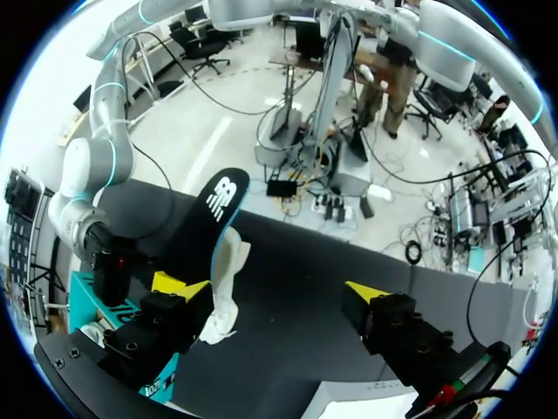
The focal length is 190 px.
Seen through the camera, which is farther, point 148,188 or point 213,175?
point 213,175

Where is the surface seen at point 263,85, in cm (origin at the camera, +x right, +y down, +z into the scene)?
(-19.5, -158.9, 186.1)

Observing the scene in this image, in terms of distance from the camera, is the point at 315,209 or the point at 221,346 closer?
the point at 221,346

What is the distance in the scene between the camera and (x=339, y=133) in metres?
1.132

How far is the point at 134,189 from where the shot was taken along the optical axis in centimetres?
51.9

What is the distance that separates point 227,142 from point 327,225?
1.123 metres

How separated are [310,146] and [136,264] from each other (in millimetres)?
1121

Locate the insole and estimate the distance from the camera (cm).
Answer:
(214, 218), 20.9 cm

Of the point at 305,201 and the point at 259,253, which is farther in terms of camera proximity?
the point at 305,201

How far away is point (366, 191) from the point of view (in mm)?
1336

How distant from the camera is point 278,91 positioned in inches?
71.04

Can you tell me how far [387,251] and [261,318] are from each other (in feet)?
3.819

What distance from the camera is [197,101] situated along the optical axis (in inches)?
70.20

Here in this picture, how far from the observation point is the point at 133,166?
11.48 inches

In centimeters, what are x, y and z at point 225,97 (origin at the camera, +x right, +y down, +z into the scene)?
(-63.6, -137.1, 178.2)

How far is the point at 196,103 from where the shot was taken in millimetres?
1769

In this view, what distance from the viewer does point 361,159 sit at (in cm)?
106.8

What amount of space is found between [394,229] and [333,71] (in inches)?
47.17
